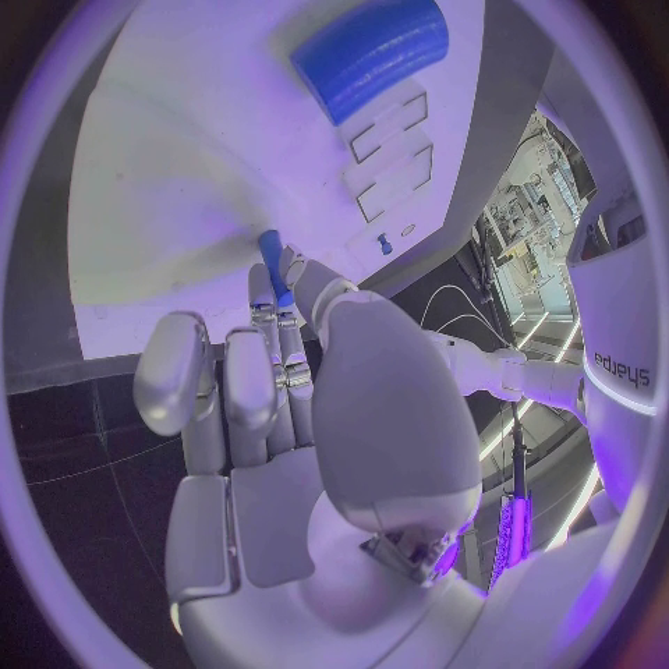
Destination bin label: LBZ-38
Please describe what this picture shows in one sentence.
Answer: A grey robotic hand grips a slender blue object above a white surface on which a thick, curved blue piece and a smaller blue item also rest, with part of a robot's body visible at the right.
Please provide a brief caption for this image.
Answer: Robotic hand gripping a slender blue object
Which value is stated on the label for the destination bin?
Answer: LBZ-38
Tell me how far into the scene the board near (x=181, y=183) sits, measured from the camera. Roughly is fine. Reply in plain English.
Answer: About 66 millimeters.
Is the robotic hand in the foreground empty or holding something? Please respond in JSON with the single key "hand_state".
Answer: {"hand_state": "holding something"}
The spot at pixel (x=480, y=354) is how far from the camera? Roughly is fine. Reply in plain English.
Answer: The depth is 380 millimeters.
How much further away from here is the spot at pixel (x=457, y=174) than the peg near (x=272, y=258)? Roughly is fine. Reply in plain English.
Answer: It's 45 millimeters farther away.
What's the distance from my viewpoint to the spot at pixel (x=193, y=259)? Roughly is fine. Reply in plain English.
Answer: Looks like 108 millimeters.
